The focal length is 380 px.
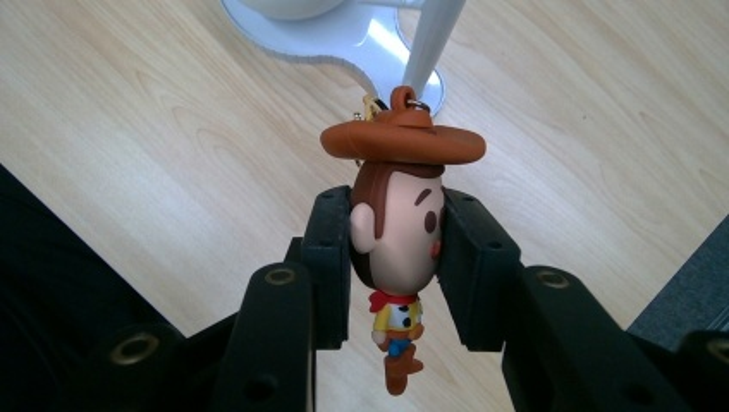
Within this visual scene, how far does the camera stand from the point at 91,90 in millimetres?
331

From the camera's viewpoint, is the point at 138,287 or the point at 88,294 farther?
the point at 88,294

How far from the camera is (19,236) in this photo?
37.6cm

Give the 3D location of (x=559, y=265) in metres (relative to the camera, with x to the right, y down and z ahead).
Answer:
(0.176, 0.054, 0.335)

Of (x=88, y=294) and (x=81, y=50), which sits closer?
(x=81, y=50)

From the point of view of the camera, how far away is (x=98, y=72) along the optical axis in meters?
0.331

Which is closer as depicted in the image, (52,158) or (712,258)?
(52,158)

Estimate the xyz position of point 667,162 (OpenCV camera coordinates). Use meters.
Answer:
(0.279, -0.040, 0.340)

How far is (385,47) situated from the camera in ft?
1.066

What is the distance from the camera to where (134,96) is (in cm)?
33.1

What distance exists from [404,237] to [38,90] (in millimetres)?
399

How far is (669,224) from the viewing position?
33.8 cm

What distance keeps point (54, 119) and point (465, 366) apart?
1.398 feet

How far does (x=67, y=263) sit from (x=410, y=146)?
435 millimetres

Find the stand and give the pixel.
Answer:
(430, 43)

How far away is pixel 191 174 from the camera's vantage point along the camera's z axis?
0.330m

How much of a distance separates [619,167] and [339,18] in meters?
0.286

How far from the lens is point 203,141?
13.05 inches
